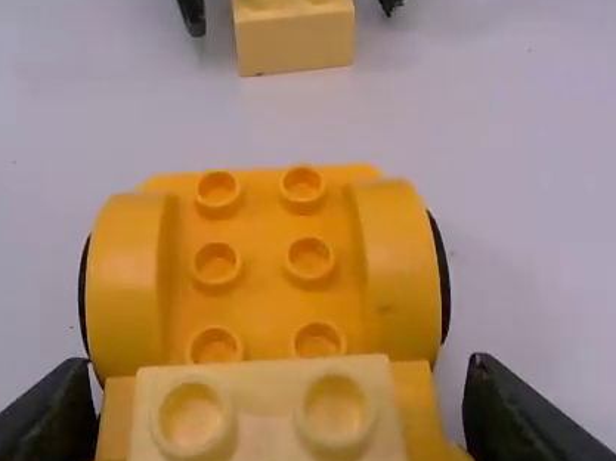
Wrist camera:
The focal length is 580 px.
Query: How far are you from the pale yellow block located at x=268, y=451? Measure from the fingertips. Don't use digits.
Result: Twenty-eight millimetres.
